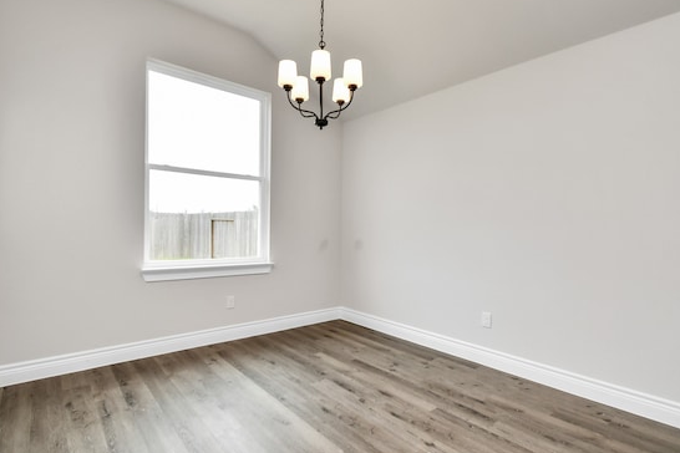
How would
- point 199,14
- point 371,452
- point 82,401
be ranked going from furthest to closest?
1. point 199,14
2. point 82,401
3. point 371,452

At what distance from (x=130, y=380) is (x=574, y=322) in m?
3.23

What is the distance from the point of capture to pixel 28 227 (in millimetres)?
2538

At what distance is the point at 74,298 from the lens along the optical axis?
2.72 meters

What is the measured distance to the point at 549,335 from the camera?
2725 millimetres

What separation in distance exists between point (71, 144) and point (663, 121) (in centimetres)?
403

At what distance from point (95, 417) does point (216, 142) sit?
243 cm

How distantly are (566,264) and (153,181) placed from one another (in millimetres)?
3376

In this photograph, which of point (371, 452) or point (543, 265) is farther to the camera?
point (543, 265)

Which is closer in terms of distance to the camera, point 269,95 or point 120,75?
point 120,75

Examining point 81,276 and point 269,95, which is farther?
point 269,95

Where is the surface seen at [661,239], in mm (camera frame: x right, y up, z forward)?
(1977, -81, 2257)

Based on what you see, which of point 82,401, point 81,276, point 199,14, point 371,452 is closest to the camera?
point 371,452

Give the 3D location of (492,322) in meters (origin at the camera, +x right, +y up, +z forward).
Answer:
(1.28, -0.81, 3.05)

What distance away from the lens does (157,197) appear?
316cm

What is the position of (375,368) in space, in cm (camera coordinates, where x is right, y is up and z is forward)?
(29, -116, 295)

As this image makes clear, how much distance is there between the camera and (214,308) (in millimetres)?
3458

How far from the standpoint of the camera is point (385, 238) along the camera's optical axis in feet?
13.0

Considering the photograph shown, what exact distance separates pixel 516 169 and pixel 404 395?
193 centimetres

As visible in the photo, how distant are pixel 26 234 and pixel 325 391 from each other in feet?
7.84

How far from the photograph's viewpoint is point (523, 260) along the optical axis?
287cm

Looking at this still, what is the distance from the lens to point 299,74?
3817mm

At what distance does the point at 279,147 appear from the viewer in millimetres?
3928
